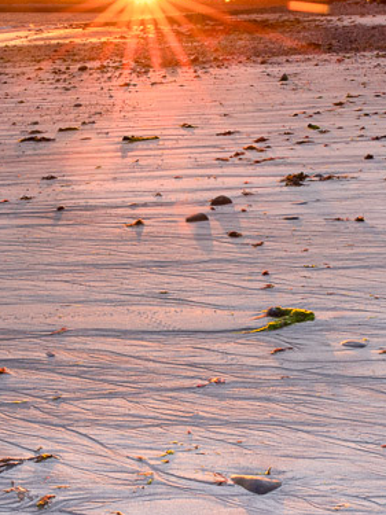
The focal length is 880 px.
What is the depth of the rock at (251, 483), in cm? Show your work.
Opposite edges: (229, 481), (281, 485)
Actual size ≈ 20.3 cm
Size in the image = √((281 - 229)² + (485 - 481)²) = 52 px
Depth = focal length × actual size / size in the image = 880 × 20.3 / 52 = 343.5 cm
